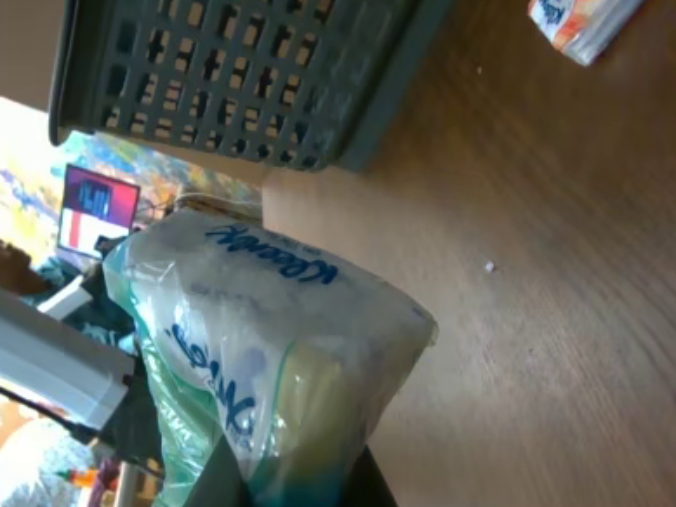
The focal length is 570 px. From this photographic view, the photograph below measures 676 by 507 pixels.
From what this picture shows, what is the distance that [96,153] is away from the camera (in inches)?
99.12

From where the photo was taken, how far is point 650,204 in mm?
242

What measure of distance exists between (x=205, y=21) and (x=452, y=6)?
0.642 ft

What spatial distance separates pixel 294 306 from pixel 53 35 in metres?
0.89

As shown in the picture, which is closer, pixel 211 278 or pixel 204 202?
pixel 211 278

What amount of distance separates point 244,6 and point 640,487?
0.39 metres

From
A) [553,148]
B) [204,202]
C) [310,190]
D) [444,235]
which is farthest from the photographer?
[204,202]

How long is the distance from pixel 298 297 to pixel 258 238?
0.073 ft

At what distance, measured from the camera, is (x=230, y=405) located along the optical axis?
8.0 centimetres

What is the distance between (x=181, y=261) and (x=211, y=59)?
1.309 feet

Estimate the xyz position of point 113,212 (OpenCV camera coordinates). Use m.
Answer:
(-1.038, -0.189, 2.518)

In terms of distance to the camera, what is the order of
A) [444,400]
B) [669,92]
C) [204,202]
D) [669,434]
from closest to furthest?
[669,434], [669,92], [444,400], [204,202]

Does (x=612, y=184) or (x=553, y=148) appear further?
(x=553, y=148)

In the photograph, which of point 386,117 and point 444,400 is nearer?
point 444,400

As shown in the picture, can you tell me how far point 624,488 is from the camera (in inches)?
8.57

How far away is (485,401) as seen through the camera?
11.75 inches

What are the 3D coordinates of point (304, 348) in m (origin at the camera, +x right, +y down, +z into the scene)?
(-0.005, 0.013, 0.076)

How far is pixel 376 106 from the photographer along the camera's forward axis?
0.51 m

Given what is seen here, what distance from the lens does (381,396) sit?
0.08 m

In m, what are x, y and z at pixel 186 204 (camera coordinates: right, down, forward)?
(-0.697, -0.228, 2.536)

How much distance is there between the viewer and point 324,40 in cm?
45.8

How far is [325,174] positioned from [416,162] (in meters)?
0.22

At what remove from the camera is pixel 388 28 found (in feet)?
1.51
